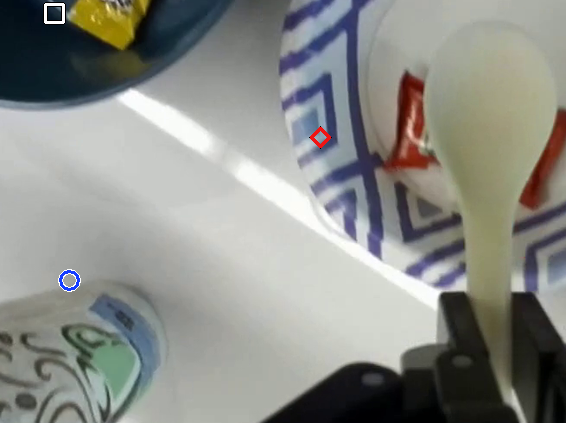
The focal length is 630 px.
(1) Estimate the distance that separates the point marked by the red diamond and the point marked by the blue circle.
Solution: approximately 15.3 cm
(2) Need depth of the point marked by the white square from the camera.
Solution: approximately 28.6 cm
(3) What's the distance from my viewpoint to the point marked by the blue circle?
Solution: approximately 31.3 cm
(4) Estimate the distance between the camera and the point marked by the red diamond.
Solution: approximately 22.7 cm
